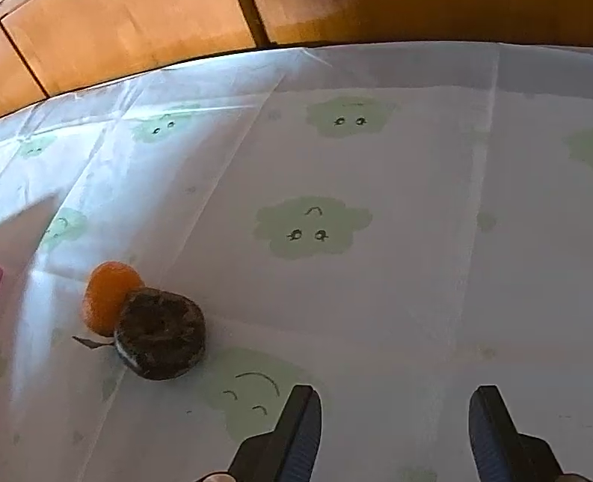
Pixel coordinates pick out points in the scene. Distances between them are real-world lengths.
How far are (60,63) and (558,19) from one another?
568mm

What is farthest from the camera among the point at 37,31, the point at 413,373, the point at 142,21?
the point at 37,31

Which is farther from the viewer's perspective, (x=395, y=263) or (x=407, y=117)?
(x=407, y=117)

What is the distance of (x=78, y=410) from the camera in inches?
9.11

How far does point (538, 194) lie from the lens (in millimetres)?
220

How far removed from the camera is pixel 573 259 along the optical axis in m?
0.192

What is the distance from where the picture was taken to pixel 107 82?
1.664 feet

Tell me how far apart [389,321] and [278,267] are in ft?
0.227

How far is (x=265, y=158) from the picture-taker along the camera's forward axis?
30.3 centimetres

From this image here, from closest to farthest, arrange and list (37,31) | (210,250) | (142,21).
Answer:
(210,250), (142,21), (37,31)

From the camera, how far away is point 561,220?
206mm

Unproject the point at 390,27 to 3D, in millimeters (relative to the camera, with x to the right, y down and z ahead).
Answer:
(72, -183, 357)

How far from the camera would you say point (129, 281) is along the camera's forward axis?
9.41 inches

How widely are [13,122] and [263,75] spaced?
44.3cm

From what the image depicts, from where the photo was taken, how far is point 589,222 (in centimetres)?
20.0

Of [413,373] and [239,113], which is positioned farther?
[239,113]

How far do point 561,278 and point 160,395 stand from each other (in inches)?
8.17

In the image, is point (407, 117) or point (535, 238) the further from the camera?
point (407, 117)

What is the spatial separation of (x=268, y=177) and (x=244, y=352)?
4.63 inches

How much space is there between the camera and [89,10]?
0.438 metres

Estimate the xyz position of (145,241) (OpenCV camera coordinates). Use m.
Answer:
(-0.100, -0.001, 0.293)

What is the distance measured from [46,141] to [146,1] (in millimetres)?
183

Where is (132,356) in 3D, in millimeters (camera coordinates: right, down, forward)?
(-81, 53, 207)
